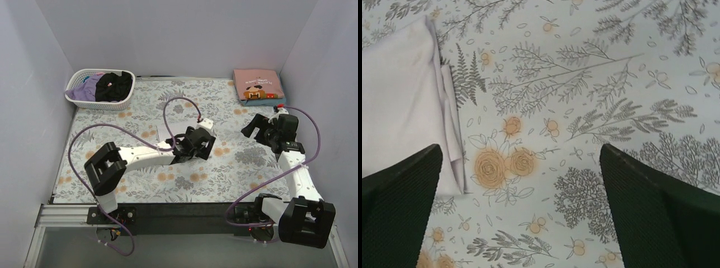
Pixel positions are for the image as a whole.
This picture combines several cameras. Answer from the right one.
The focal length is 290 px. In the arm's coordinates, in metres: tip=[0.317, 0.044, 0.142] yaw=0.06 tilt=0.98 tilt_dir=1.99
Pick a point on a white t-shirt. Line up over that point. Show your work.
White t-shirt: at (384, 111)
Where the gripper would land: (588, 136)
Error right in the picture ≈ -0.259 m
Error up in the picture ≈ 0.025 m
Picture right, in the arm's axes = (cos(yaw), sin(yaw)) = (cos(0.06), sin(0.06)) = (0.998, 0.060)
Picture up, in the arm's axes = (-sin(yaw), cos(yaw)) = (-0.060, 0.998)
Move = error right × picture right + error up × picture up = -0.259 × (0.998, 0.060) + 0.025 × (-0.060, 0.998) = (-0.260, 0.009) m
Target = tip + move = (0.317, 0.044) + (-0.260, 0.009) = (0.057, 0.053) m
Distance to move = √((-0.260)² + 0.009²) = 0.260 m
Lined up to begin with (within 0.02 m)? 0.260 ≥ 0.02, so no
